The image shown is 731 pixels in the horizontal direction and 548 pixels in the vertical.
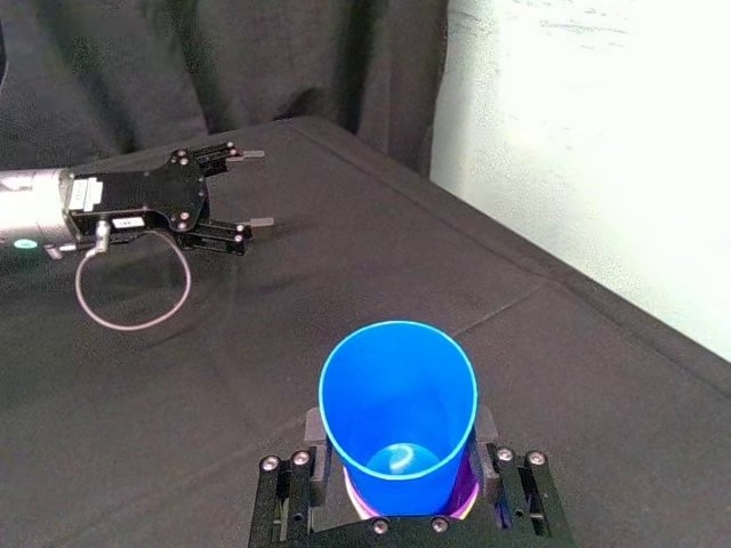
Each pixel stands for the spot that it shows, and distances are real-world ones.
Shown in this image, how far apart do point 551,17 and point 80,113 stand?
0.718 m

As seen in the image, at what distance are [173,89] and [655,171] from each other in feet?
2.390

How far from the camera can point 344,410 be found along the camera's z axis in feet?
0.602

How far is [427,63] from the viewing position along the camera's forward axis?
0.757 metres

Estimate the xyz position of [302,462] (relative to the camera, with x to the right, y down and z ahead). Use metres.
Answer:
(-0.023, 0.062, 0.153)

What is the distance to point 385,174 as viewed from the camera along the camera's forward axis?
2.096 ft

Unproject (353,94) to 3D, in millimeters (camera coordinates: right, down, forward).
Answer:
(-31, -350, 838)

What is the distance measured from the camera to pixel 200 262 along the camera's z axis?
48.7 centimetres

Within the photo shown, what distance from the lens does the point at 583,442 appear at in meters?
0.310

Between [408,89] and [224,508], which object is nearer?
[224,508]

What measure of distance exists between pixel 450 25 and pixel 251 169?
0.491 metres

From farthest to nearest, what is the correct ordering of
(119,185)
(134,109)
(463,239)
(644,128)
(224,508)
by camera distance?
(134,109), (644,128), (463,239), (119,185), (224,508)

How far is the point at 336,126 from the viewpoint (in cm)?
78.7

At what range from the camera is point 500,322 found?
0.403m

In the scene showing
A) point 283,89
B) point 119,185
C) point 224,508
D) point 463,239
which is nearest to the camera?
point 224,508

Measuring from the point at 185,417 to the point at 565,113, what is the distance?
2.235 ft

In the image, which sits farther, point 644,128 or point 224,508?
point 644,128

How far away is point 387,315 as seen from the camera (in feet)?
1.364

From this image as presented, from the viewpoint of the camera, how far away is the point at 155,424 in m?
0.331

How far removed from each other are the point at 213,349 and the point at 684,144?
2.010 feet

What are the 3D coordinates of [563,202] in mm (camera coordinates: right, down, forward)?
(329, -134, 761)

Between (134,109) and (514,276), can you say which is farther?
(134,109)

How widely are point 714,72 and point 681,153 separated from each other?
97 mm
